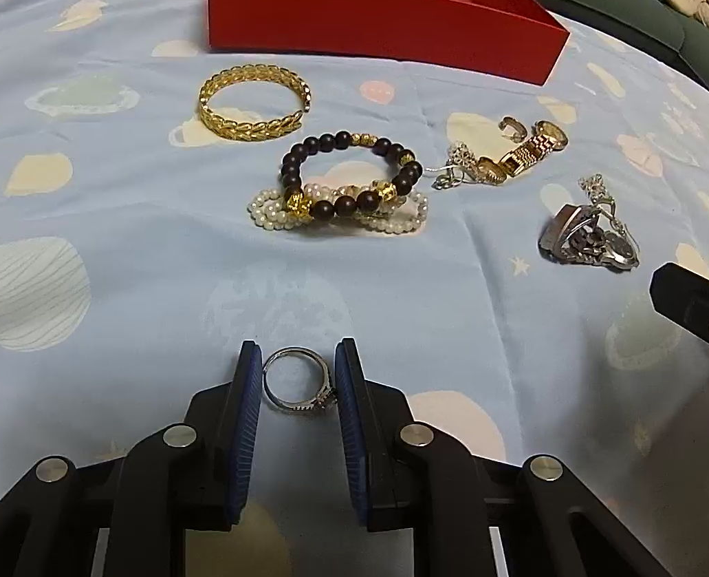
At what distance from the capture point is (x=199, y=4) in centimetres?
24.1

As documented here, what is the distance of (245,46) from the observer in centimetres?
21.6

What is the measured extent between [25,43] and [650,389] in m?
0.425

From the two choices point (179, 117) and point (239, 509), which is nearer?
point (239, 509)

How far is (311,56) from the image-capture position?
22.8 cm

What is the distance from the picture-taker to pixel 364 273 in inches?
6.20

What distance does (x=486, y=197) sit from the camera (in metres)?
0.192

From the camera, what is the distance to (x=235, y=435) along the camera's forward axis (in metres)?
0.081

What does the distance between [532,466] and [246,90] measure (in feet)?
0.682

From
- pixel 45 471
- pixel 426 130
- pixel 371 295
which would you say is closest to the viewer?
pixel 45 471

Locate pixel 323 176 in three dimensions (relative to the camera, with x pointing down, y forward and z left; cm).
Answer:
(-4.7, 17.7, 1.3)

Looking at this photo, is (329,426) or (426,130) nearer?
(329,426)

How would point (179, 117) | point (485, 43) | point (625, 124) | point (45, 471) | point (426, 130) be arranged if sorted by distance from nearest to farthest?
point (45, 471) < point (179, 117) < point (426, 130) < point (485, 43) < point (625, 124)

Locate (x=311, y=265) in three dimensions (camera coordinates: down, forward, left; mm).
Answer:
(-8, 154, 16)

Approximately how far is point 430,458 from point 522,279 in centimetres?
11.8

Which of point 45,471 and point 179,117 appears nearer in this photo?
point 45,471

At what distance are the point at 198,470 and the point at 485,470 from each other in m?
0.055

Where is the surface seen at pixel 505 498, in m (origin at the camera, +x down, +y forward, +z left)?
(0.039, 0.070, -0.029)

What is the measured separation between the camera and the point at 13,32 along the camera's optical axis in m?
0.201

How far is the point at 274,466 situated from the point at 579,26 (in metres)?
0.550

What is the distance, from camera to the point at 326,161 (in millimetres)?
183

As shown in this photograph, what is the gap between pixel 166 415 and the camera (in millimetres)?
116

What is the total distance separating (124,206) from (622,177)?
0.933ft
